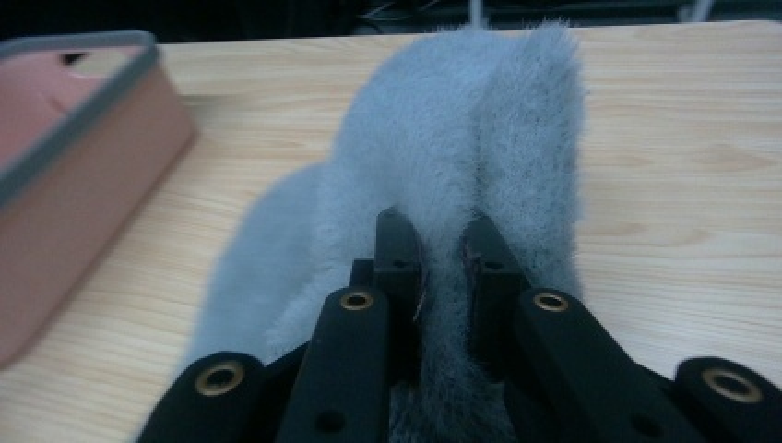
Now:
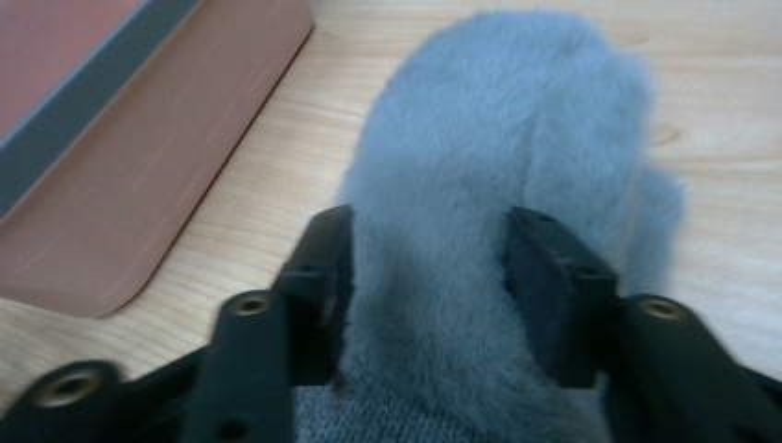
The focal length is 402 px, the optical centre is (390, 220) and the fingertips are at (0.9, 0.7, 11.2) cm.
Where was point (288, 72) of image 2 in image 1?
[170, 170]
